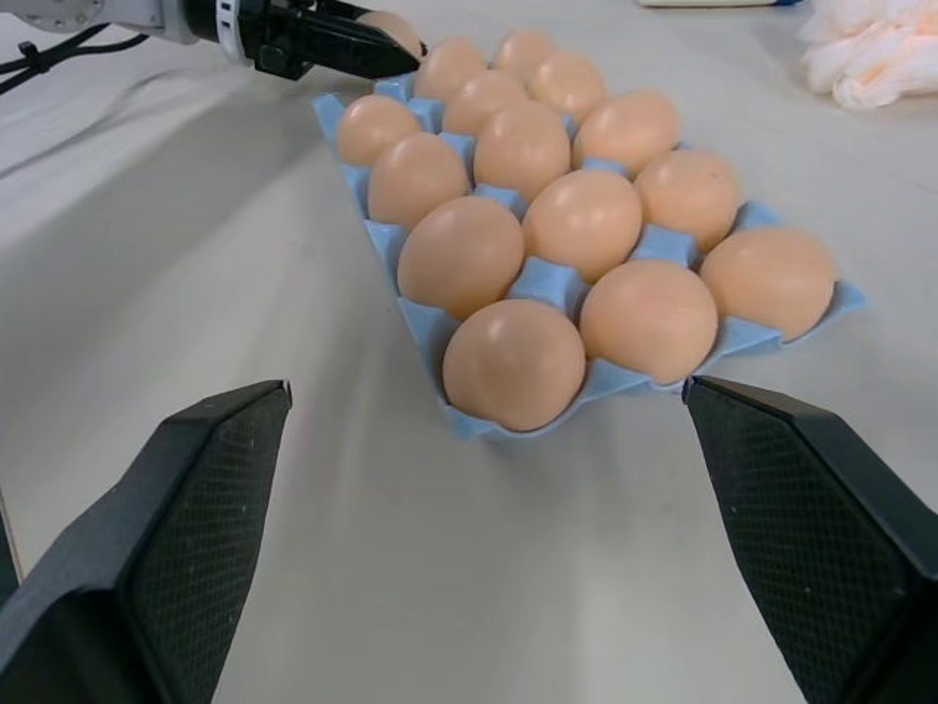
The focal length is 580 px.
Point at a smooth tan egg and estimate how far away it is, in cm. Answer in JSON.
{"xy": [516, 360], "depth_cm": 11.6}
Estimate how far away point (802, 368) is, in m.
0.149
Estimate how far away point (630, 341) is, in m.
0.121
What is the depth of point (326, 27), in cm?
23.6
